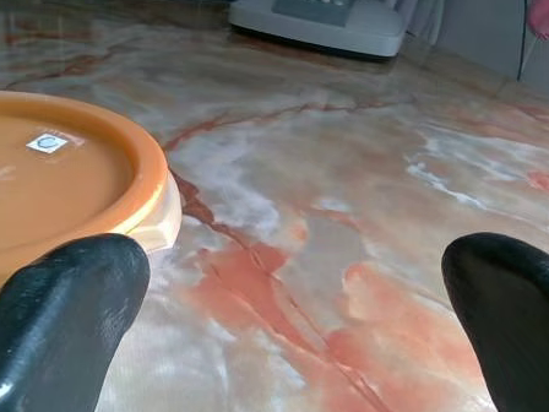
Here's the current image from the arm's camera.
lens-to-point at (x=38, y=312) distance = 2.5 in
lens-to-point at (x=538, y=199) distance = 13.9 in
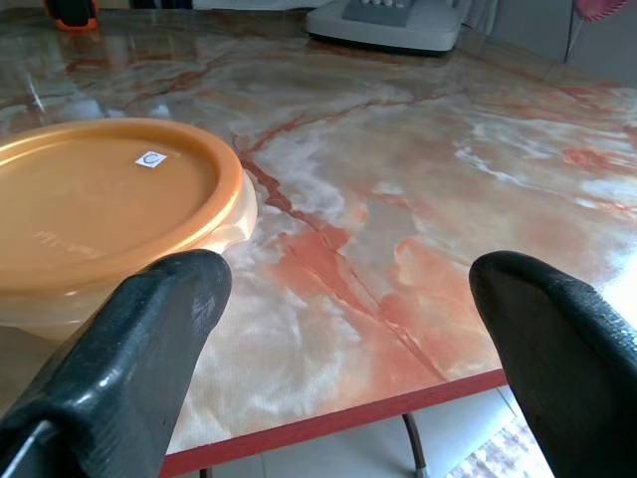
lens-to-point at (x=600, y=272) distance = 9.4 in
lens-to-point at (x=240, y=180) distance = 7.1 in
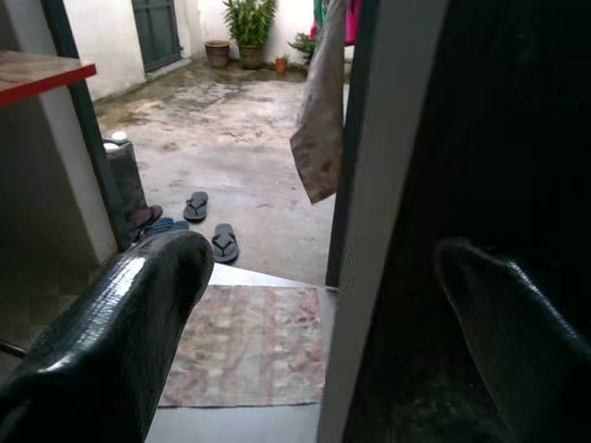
lens-to-point at (x=153, y=398) distance = 2.9 in
lens-to-point at (x=527, y=274) distance = 2.8 in
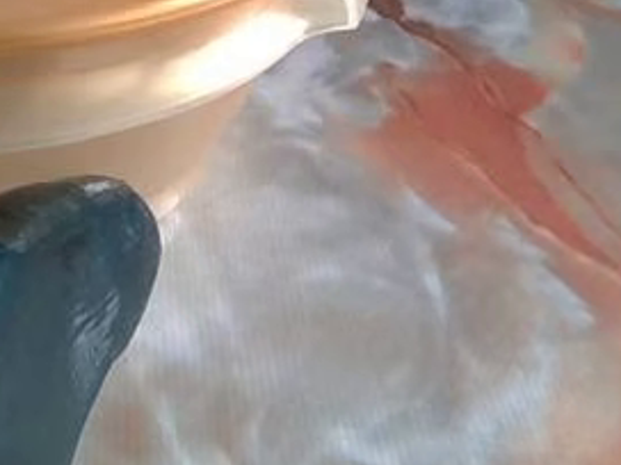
lens-to-point at (x=318, y=238) distance = 6.9 in
lens-to-point at (x=71, y=443) distance = 3.5 in
